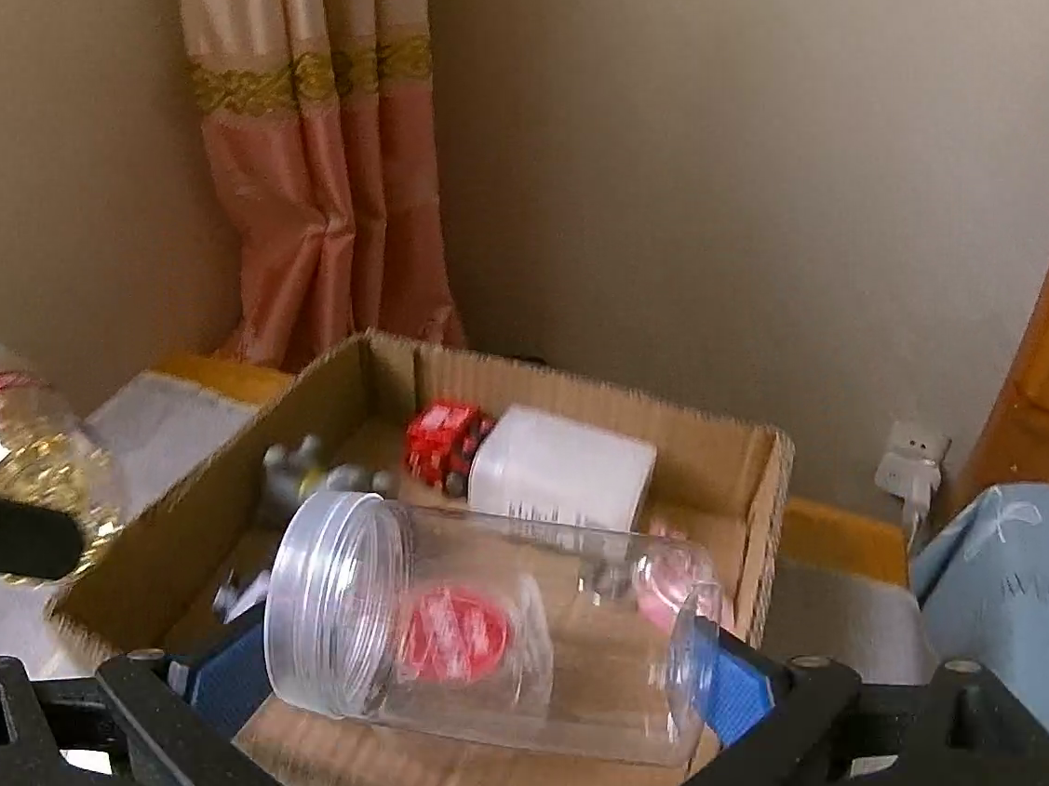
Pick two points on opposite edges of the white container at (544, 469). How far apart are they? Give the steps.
Real size ≈ 8.5 cm
Edges: (477, 452), (643, 498)
Size in the image = √((643 - 477)² + (498 - 452)²) = 172 px
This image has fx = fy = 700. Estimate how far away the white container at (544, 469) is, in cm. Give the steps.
Distance from the camera = focal length · real size / size in the image = 700 · 8.5 / 172 = 34.6 cm
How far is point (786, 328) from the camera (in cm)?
81.4
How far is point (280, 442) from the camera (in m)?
0.359
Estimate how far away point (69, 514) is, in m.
0.143
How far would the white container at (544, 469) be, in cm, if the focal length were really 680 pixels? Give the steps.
Distance from the camera = focal length · real size / size in the image = 680 · 8.5 / 172 = 33.6 cm
